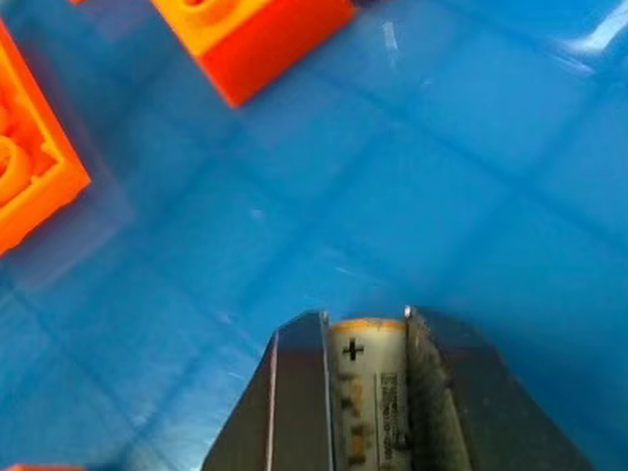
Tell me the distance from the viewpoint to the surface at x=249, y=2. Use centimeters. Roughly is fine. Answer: About 12 centimeters.
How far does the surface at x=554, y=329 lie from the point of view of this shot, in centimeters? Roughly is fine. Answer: About 10 centimeters.
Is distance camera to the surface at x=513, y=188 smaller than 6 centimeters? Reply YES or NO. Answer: NO.
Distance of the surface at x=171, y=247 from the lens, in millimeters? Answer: About 124 millimeters.
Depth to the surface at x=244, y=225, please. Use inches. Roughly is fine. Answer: About 5 inches.
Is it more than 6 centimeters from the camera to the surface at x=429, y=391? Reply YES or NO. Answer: YES.
